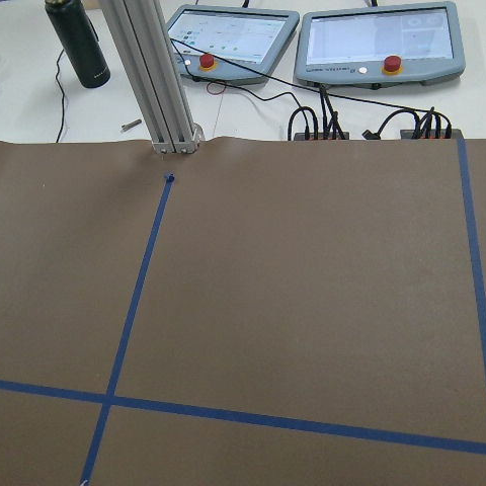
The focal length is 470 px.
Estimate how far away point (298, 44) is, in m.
0.974
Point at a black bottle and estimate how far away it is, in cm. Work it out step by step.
Pixel: (68, 15)
Edge pixels: (64, 47), (94, 33)
Size in pixels = sqrt((94 - 64)^2 + (47 - 33)^2) = 33 px
Physical size ≈ 6.9 cm
Distance from the camera = focal length * physical size / size in pixels = 470 * 6.9 / 33 = 98.3 cm
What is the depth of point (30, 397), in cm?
54.1
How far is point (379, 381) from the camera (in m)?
0.481
